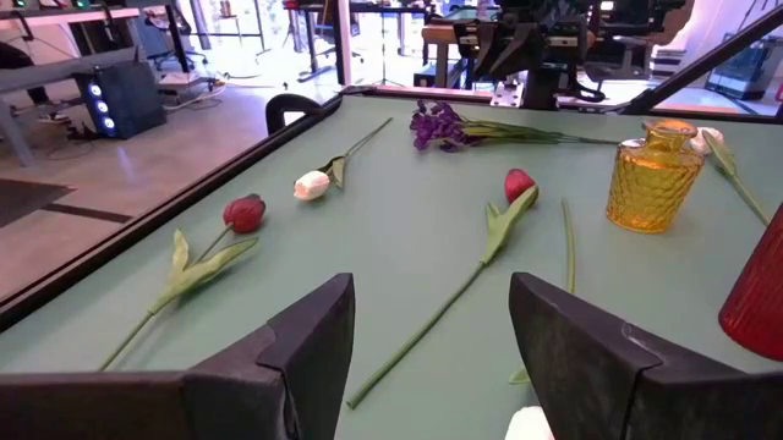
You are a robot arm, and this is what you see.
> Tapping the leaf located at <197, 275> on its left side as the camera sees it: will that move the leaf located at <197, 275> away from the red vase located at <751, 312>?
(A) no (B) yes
A
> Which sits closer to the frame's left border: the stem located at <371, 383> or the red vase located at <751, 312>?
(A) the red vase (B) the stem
B
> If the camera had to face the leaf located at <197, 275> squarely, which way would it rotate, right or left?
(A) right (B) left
B
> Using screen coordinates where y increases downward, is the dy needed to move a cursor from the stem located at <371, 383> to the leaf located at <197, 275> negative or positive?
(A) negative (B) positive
A
